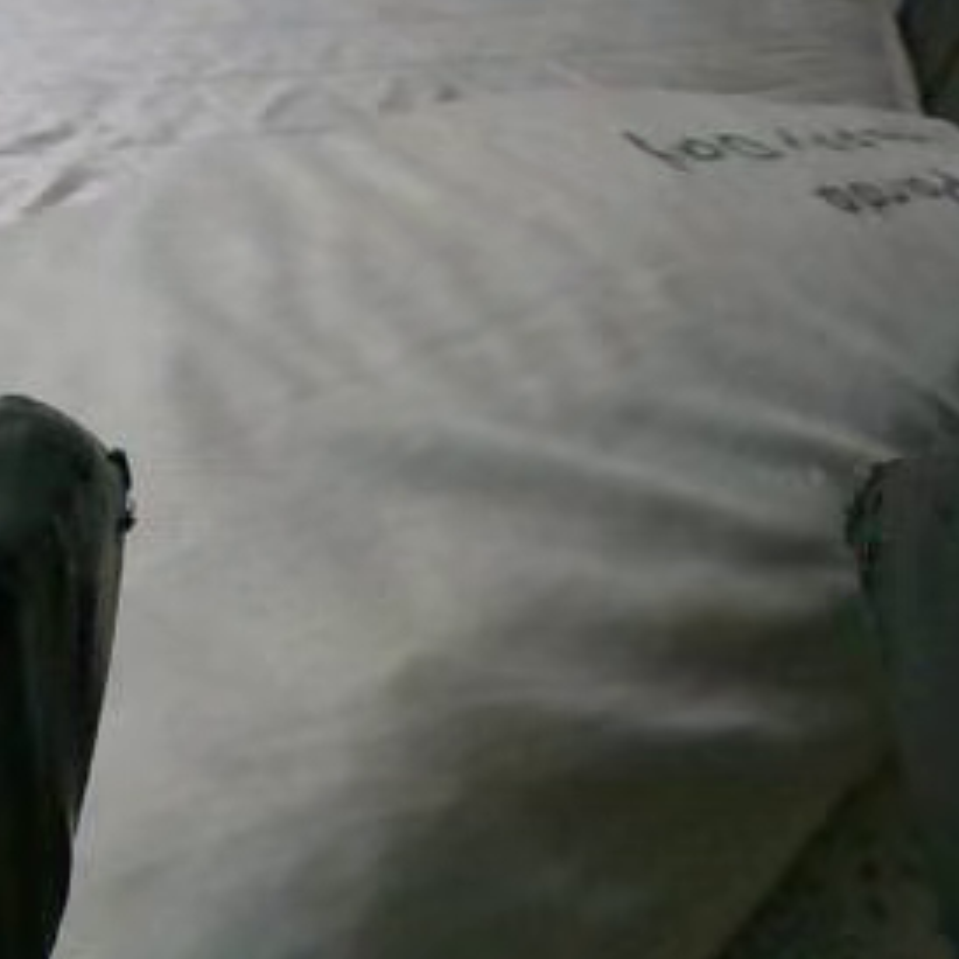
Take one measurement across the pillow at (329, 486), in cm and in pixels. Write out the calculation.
Actual size ≈ 27.3 cm
Endpoints: (28, 224), (775, 875)
Size in the image = √((775 - 28)² + (875 - 224)²) = 991 px
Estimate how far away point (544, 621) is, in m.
0.30
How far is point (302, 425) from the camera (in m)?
0.33
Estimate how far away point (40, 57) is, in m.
0.97
